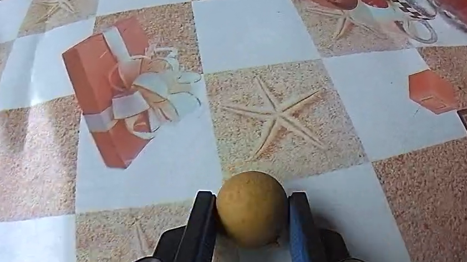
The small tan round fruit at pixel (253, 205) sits eleven centimetres from the camera.
